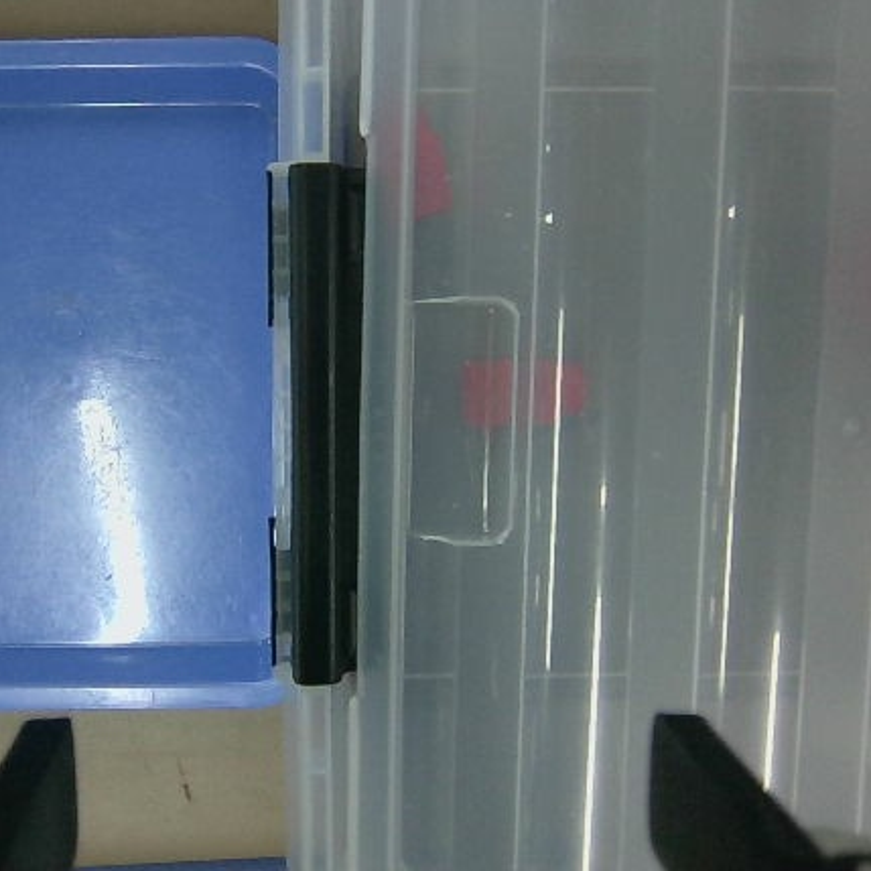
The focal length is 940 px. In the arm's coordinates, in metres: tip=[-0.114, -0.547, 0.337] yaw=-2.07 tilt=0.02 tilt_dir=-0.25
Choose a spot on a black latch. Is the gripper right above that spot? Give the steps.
Black latch: pixel (323, 191)
Where the gripper would land: (335, 517)
Gap right in the image ≈ -0.003 m
Gap up in the image ≈ 0.110 m
Image right, in the arm's axes = (cos(yaw), sin(yaw)) = (cos(-2.07), sin(-2.07)) = (-0.479, -0.878)
Image up, in the arm's axes = (-sin(yaw), cos(yaw)) = (0.878, -0.479)
Move = gap right * image right + gap up * image up = -0.003 * (-0.479, -0.878) + 0.110 * (0.878, -0.479) = (0.098, -0.050) m
Target = tip + move = (-0.114, -0.547) + (0.098, -0.050) = (-0.016, -0.597) m
Distance to move = sqrt(0.098^2 + (-0.050)^2) = 0.110 m
Lined up (within 0.02 m)? 0.110 >= 0.02, so no
